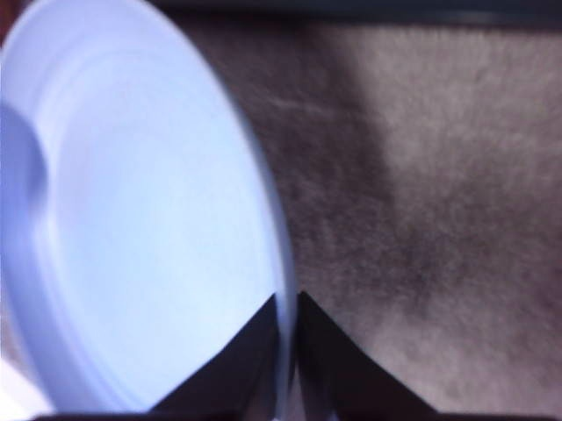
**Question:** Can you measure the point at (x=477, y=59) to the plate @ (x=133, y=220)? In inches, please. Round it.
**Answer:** 6 in

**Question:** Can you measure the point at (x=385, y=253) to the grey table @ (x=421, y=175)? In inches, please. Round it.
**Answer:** 1 in

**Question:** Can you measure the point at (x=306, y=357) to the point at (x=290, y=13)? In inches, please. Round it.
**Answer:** 4 in

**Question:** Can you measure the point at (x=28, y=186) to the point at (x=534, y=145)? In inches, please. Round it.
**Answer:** 9 in

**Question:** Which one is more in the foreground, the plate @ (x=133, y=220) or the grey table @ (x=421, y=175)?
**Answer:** the grey table

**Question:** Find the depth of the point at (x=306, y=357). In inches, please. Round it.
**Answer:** 4 in

